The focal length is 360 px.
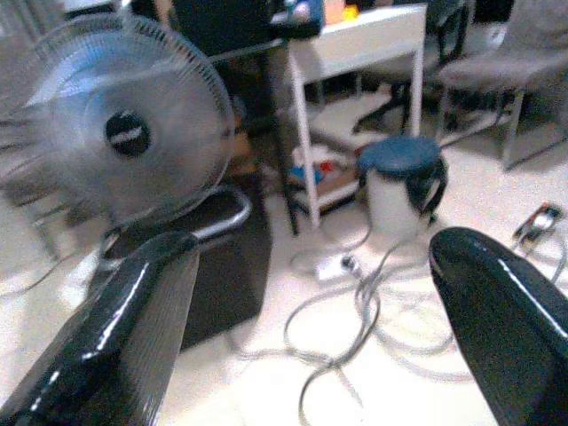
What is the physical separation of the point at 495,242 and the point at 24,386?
0.301 ft

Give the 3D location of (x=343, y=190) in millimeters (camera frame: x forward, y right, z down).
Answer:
(1336, 210, -85)

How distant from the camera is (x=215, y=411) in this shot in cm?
84.7

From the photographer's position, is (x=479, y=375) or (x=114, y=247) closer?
(x=479, y=375)

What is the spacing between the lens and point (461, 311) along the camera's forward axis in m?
0.084

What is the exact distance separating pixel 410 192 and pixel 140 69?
78.8cm

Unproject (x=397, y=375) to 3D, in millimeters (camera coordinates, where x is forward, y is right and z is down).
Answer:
(851, 260, 380)

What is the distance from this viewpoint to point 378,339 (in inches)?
36.70

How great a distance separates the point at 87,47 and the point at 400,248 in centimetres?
99.8

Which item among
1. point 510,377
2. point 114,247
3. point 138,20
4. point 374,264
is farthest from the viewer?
point 374,264

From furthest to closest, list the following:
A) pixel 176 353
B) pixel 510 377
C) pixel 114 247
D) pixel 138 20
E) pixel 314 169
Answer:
pixel 314 169 > pixel 114 247 > pixel 138 20 > pixel 176 353 > pixel 510 377

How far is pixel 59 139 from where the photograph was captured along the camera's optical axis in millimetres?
734

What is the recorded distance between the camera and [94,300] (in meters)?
0.065

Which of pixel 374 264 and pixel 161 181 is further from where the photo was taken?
pixel 374 264

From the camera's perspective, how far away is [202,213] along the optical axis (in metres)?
0.940

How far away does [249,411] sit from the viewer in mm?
836

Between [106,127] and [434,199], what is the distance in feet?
3.003

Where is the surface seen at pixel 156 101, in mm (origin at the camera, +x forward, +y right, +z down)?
(762, -273, -236)

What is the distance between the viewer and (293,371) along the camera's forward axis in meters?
0.897

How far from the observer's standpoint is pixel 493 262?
7.4 cm

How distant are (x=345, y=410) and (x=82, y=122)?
83.1 centimetres

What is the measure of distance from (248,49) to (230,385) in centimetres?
86.5

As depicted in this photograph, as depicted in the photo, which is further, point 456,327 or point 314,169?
point 314,169
